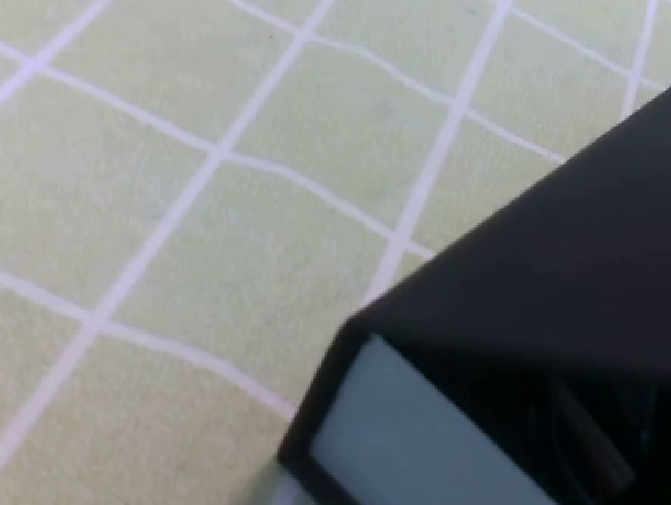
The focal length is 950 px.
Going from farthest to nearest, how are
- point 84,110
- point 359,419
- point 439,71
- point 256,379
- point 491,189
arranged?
1. point 439,71
2. point 491,189
3. point 84,110
4. point 256,379
5. point 359,419

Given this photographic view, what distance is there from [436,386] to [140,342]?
56 millimetres

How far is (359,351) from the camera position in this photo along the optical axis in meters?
0.123

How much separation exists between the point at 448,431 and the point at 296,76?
4.38 inches

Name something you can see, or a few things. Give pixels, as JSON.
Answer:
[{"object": "dark bar", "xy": [588, 442]}]

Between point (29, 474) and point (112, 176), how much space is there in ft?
0.196

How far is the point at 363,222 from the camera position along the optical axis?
0.186m

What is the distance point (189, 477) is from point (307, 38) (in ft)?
0.375

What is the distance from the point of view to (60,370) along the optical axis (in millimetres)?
146

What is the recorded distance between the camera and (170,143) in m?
0.184

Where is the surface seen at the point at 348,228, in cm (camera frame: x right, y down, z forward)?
(0.2, -0.5, 18.4)

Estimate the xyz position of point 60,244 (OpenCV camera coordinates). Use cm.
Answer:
(-4.6, -0.1, 16.1)

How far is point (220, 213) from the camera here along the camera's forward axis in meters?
0.176

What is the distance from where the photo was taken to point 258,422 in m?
0.150

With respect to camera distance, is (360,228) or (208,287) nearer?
(208,287)

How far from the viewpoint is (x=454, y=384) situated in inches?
4.60

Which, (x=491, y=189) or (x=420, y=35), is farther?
(x=420, y=35)

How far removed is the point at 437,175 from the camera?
0.202 metres
